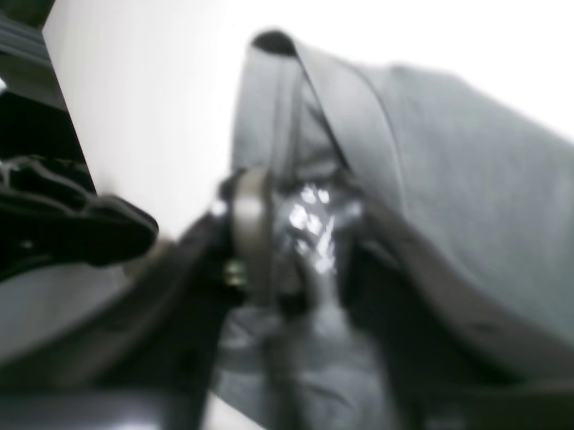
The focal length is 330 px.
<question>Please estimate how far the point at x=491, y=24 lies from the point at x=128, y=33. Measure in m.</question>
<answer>0.283 metres</answer>
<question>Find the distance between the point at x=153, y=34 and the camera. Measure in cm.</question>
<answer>26.6 centimetres</answer>
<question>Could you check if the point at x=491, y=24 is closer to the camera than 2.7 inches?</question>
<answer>Nope</answer>
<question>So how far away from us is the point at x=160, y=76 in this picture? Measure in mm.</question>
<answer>260 millimetres</answer>
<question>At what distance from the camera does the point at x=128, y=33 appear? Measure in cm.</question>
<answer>28.8 centimetres</answer>
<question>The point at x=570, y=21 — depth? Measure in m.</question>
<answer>0.122 metres</answer>
